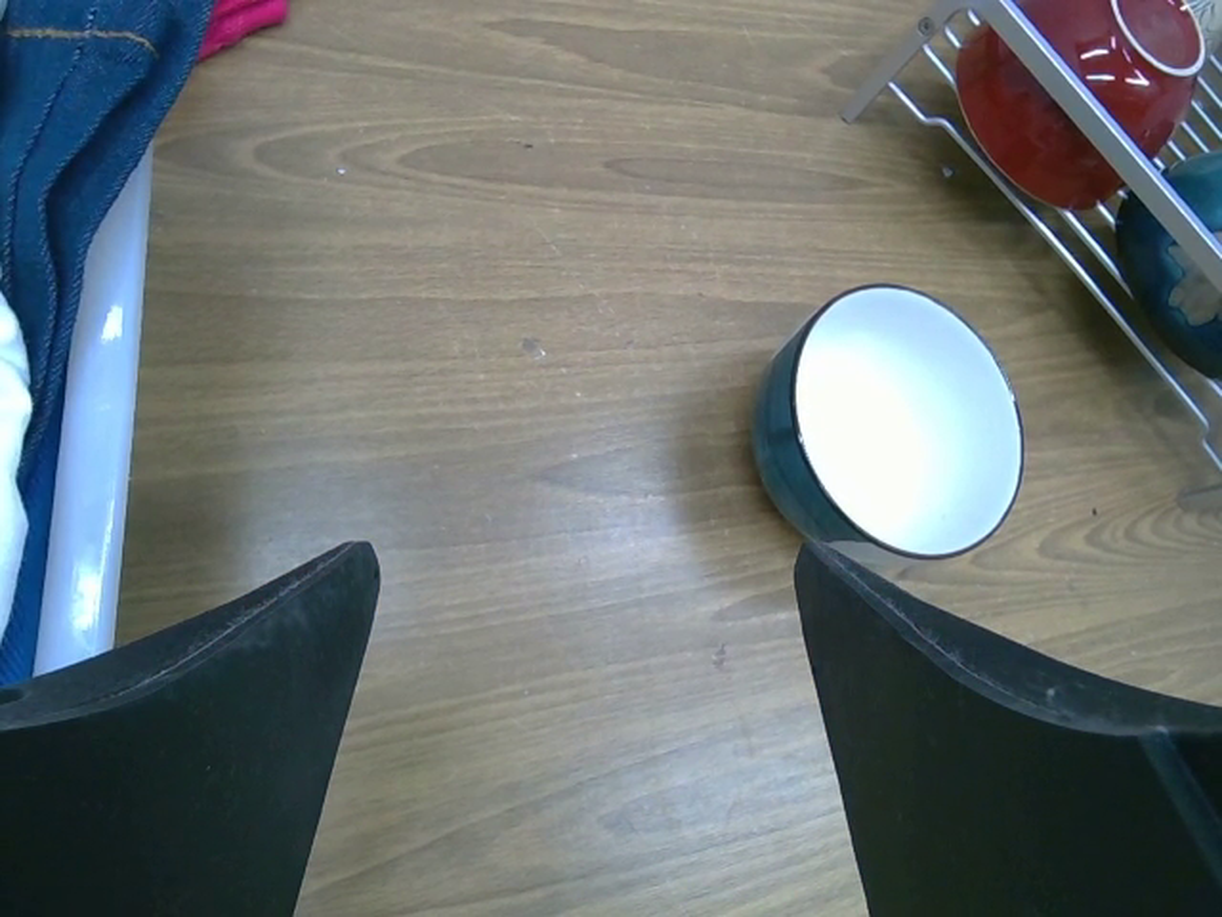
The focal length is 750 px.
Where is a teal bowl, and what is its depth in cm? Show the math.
Position in the image: (907, 421)
Endpoints: (753, 423), (1020, 423)
Span in the image = 1020 - 753 = 267 px
Actual span ~ 11.6 cm
Distance = focal length * actual span / span in the image = 750 * 11.6 / 267 = 32.6 cm
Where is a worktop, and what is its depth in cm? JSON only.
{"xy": [478, 287], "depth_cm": 31.9}
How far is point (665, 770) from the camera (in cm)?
29.4
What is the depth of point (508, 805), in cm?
27.3
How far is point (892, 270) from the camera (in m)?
0.397
